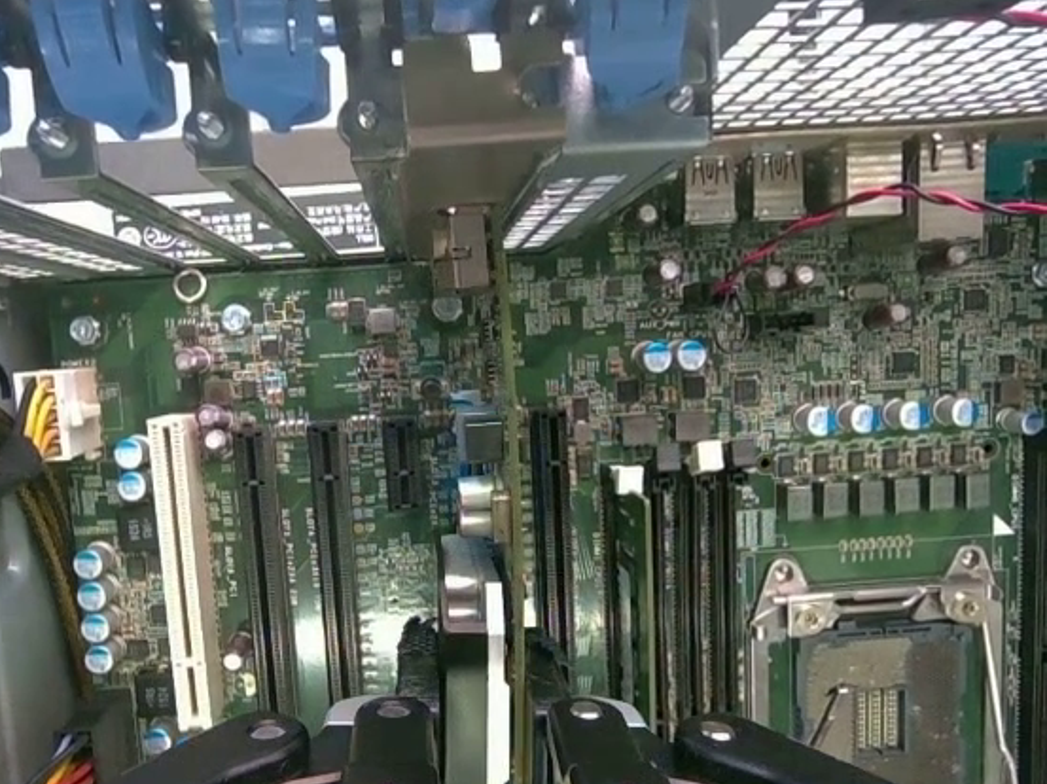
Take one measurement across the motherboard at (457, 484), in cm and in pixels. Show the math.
Physical size ≈ 26.9 cm
Opposite edges: (92, 460), (1021, 523)
Size in the image = √((1021 - 92)² + (523 - 460)²) = 931 px
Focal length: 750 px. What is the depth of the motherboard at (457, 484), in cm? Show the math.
Depth = focal length · physical size / size in the image = 750 · 26.9 / 931 = 21.7 cm
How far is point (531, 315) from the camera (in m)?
0.21
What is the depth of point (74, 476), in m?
0.21
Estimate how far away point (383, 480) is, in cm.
21.1
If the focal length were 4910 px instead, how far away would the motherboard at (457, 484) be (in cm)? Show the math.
Depth = focal length · physical size / size in the image = 4910 · 26.9 / 931 = 141.9 cm
